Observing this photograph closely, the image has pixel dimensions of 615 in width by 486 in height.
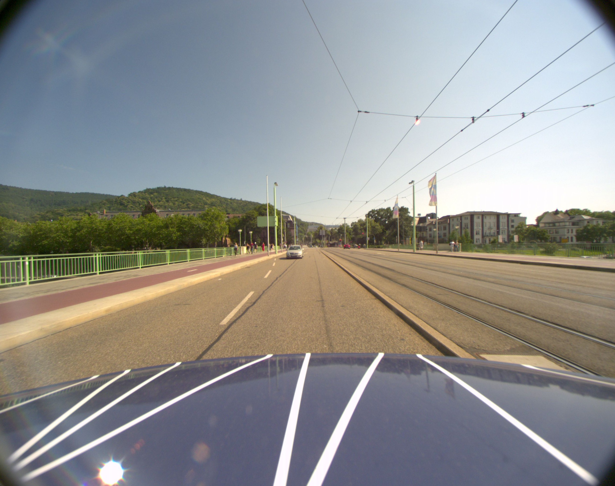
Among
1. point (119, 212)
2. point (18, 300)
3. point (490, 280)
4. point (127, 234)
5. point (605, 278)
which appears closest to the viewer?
point (18, 300)

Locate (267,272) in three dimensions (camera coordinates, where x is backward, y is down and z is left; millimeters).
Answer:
(-12946, 1634, 2455)

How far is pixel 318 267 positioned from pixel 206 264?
27.8ft

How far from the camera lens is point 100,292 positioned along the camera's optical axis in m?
7.18

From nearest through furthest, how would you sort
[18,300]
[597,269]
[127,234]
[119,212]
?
1. [18,300]
2. [597,269]
3. [127,234]
4. [119,212]

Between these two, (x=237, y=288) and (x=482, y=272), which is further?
(x=482, y=272)

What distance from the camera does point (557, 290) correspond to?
6.57 meters

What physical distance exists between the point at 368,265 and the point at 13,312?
1495cm

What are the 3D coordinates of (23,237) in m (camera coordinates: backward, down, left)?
(-68.49, -2.62, 90.48)

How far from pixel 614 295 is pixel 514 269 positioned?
766 cm

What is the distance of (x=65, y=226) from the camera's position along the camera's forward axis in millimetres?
68460

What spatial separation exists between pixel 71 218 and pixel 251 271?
100m

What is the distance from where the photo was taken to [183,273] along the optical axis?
38.8 ft

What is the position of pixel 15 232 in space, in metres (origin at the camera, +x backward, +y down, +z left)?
(-66.39, -3.94, 90.04)

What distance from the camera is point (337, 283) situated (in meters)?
8.75

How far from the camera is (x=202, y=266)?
14972 mm

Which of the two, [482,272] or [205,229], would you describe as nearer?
[482,272]

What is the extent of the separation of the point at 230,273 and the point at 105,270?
5.78m

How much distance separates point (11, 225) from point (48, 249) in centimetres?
1097

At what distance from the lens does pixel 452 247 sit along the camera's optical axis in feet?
93.8

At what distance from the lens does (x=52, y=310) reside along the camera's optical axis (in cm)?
531

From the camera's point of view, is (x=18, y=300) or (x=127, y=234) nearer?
(x=18, y=300)

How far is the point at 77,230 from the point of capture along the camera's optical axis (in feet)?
225
